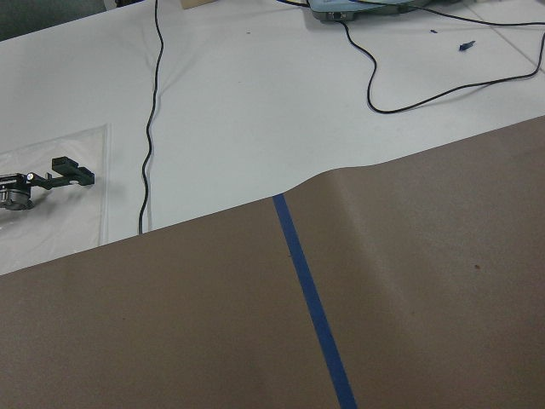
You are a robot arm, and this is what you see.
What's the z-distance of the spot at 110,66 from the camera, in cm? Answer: 71.5 centimetres
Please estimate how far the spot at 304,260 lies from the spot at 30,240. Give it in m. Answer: 0.385 metres
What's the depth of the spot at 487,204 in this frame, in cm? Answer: 31.7 centimetres
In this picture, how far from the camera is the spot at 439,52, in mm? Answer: 607 millimetres
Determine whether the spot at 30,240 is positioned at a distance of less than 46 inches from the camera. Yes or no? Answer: Yes
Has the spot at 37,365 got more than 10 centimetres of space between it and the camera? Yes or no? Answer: Yes
